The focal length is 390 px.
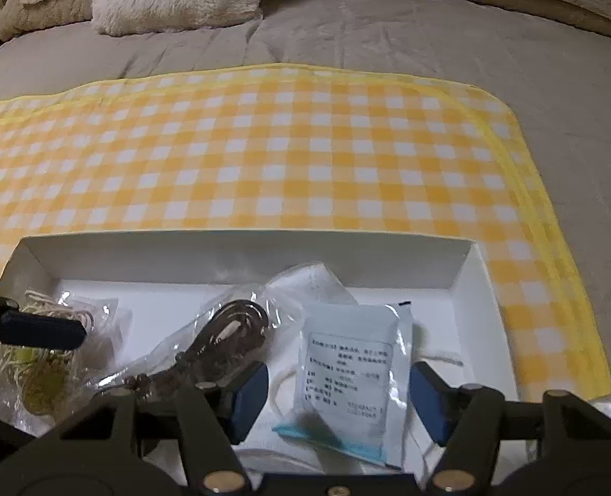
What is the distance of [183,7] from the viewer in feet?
1.706

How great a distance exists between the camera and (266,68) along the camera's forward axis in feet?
1.428

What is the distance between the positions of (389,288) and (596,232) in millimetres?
210

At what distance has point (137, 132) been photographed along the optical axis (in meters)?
0.377

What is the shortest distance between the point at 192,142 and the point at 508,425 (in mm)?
352

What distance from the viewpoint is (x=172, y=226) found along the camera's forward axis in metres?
0.295

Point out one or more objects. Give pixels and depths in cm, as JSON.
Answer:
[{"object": "grey bed", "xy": [597, 128], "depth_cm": 37.6}, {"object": "shallow white box", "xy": [249, 244], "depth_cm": 23.1}, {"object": "yellow checked cloth", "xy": [281, 144], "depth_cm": 34.7}, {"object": "dark beaded ornament", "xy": [228, 328], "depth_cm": 21.1}, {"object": "white labelled mask packet", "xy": [354, 370], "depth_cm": 20.5}]

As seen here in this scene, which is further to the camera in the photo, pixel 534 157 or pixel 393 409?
pixel 534 157

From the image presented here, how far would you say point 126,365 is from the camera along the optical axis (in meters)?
0.222

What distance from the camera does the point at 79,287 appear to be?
258 millimetres

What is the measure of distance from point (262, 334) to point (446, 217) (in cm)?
17.0

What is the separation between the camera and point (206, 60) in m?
0.469

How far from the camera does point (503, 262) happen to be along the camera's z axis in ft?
0.865

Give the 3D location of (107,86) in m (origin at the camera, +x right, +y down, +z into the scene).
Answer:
(-0.269, -0.218, 0.446)

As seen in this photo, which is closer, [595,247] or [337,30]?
[595,247]

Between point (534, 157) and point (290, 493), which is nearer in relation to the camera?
point (290, 493)

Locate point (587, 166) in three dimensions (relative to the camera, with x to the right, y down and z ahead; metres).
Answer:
(0.295, -0.093, 0.332)

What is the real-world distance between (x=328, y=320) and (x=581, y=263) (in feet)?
0.706
